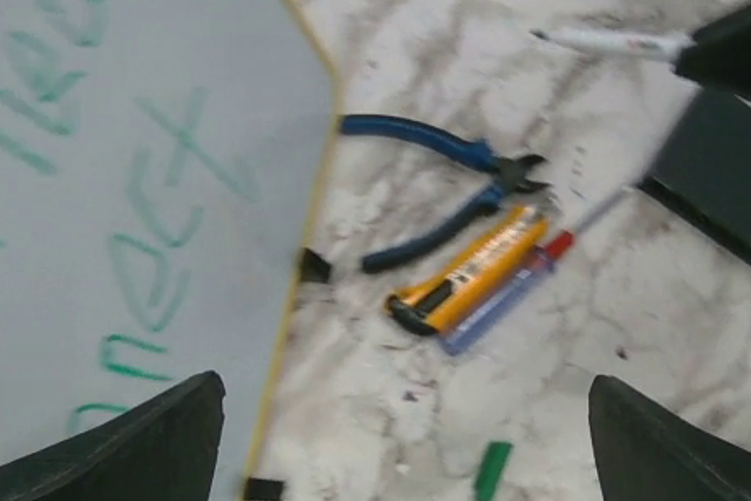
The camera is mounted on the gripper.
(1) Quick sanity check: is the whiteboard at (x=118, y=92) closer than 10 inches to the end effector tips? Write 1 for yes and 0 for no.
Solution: 1
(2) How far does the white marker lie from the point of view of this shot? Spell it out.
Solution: Twelve inches.
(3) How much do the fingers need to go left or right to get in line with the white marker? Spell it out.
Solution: Right by three inches.
